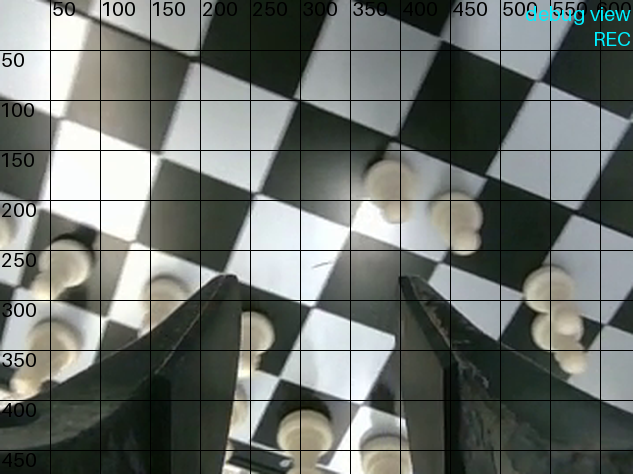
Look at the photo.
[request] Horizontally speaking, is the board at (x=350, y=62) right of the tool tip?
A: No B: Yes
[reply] B
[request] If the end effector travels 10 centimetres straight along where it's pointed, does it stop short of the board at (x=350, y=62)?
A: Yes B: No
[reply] B
